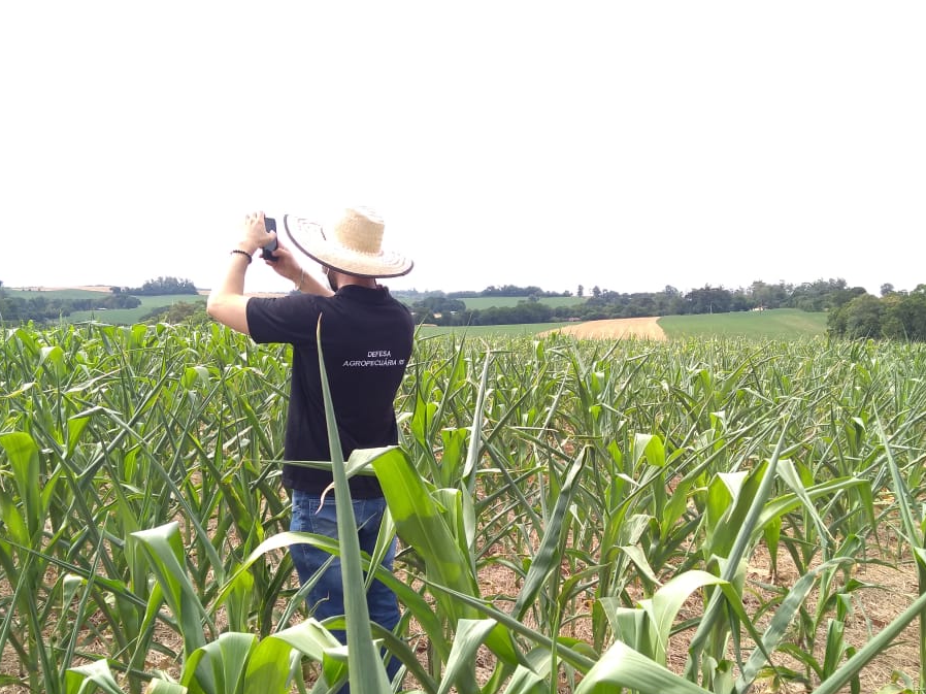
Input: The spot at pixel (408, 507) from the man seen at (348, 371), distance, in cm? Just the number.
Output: 107.6
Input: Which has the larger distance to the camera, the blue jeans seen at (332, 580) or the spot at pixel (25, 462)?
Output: blue jeans seen at (332, 580)
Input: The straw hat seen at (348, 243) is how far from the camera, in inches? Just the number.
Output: 103.1
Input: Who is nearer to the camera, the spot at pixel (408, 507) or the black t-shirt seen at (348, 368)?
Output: spot at pixel (408, 507)
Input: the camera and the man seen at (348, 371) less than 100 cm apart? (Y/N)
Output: N.
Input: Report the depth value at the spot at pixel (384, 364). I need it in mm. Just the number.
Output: 2639
